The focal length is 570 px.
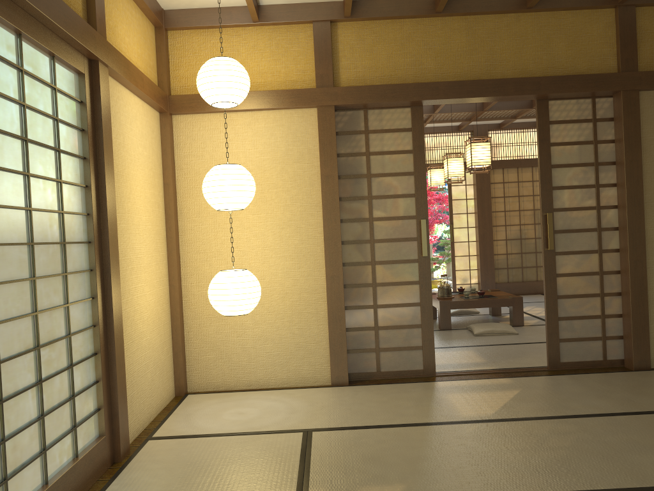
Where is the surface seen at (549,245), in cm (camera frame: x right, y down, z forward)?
(182, 0, 463)

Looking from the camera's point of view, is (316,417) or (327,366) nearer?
(316,417)

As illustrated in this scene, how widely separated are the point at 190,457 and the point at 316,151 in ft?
8.12

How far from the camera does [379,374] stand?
4692 mm

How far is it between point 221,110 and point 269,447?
2586 millimetres

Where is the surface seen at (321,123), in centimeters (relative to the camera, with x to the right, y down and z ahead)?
(-4, -97, 449)

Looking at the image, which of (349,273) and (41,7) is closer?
(41,7)

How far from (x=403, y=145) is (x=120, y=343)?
2.70 m

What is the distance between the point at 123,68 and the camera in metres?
3.46

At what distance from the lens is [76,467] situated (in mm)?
2701

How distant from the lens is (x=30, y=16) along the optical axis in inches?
97.5

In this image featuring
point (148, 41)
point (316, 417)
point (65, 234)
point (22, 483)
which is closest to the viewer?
point (22, 483)

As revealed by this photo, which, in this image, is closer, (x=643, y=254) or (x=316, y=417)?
(x=316, y=417)

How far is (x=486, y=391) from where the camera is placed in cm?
413

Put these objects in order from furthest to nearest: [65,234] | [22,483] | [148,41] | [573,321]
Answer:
[573,321] > [148,41] > [65,234] > [22,483]

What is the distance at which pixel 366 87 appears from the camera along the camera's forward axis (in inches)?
176

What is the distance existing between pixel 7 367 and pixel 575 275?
413 cm

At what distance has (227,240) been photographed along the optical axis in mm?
4551

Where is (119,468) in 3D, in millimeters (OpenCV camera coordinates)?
(-1124, 1207, 3063)

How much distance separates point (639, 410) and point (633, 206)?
5.66 ft

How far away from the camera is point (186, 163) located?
4.54 metres

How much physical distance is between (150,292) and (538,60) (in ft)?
11.5

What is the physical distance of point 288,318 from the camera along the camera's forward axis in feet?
15.0
